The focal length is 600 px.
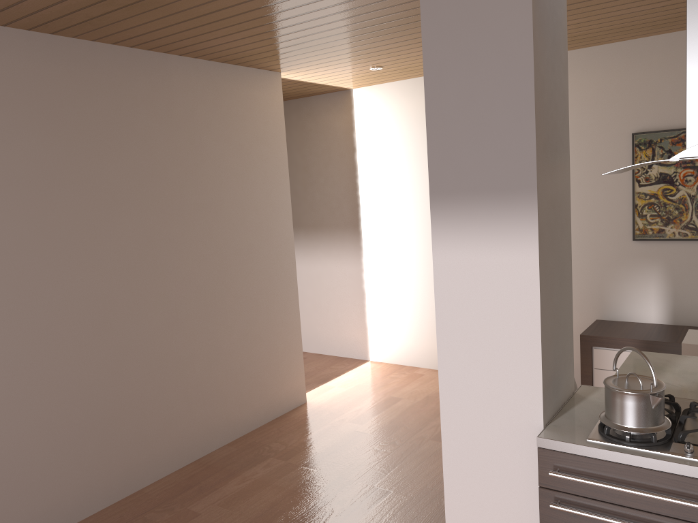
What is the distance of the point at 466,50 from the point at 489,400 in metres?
1.25

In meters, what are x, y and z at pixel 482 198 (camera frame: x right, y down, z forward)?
(0.47, -0.22, 2.12)

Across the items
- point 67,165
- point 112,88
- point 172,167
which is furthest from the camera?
point 172,167

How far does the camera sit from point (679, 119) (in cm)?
429

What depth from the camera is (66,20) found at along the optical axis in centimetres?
301

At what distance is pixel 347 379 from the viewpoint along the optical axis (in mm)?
5609

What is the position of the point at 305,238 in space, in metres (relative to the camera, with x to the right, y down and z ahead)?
(-0.46, -0.25, 6.41)

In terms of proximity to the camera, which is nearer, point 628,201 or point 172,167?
point 172,167

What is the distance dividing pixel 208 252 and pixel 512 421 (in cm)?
262

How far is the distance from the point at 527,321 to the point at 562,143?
2.23 feet

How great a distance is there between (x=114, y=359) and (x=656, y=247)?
3851 millimetres

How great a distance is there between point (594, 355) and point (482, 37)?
301cm

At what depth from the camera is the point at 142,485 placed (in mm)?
3773

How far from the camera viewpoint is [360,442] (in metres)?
4.23

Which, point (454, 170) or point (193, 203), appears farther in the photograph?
point (193, 203)

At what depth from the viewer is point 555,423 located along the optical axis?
2152 millimetres

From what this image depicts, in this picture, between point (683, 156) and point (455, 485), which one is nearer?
point (683, 156)

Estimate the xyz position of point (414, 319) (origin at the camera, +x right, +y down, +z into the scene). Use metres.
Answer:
(0.63, 0.56, 5.78)

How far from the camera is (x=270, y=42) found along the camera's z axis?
3.75 meters

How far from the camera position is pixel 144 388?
148 inches

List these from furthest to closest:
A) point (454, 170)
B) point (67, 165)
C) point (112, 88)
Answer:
point (112, 88) → point (67, 165) → point (454, 170)

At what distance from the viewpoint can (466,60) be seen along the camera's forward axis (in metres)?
2.08

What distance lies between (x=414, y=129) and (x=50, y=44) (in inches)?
124
